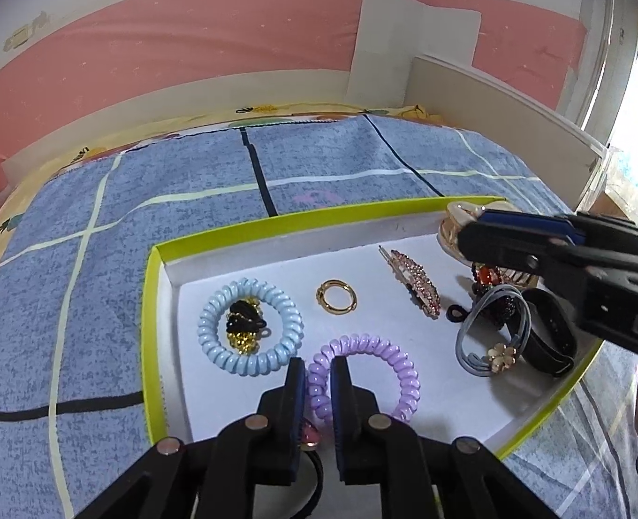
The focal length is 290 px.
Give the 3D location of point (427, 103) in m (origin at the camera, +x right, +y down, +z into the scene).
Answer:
(0.489, -0.723, 1.114)

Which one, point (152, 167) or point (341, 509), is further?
point (152, 167)

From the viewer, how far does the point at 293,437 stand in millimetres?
70

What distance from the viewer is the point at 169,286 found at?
0.147 meters

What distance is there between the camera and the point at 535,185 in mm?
350

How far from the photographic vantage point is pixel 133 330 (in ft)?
0.433

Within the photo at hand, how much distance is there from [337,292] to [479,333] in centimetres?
9.2

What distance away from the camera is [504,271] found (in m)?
0.167

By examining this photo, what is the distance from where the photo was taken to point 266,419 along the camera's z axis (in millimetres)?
73

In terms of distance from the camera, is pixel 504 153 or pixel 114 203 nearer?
pixel 114 203

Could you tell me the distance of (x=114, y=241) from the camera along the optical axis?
179mm

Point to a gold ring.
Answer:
(337, 296)

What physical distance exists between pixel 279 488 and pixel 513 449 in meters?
0.099

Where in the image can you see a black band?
(553, 330)

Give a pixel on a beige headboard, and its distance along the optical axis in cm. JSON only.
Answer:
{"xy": [508, 104], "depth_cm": 73.2}

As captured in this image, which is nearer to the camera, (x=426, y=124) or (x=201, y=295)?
(x=201, y=295)

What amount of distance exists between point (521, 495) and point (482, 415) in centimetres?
9.2

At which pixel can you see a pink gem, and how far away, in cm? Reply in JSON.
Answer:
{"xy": [310, 435], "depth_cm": 10.1}

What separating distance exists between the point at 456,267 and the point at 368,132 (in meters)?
0.214

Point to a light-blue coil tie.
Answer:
(289, 327)

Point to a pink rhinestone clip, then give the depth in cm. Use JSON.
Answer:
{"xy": [416, 282], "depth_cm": 17.0}

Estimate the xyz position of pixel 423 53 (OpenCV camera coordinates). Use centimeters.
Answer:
(48.8, -99.4, 104.7)

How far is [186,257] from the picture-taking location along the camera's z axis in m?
0.148
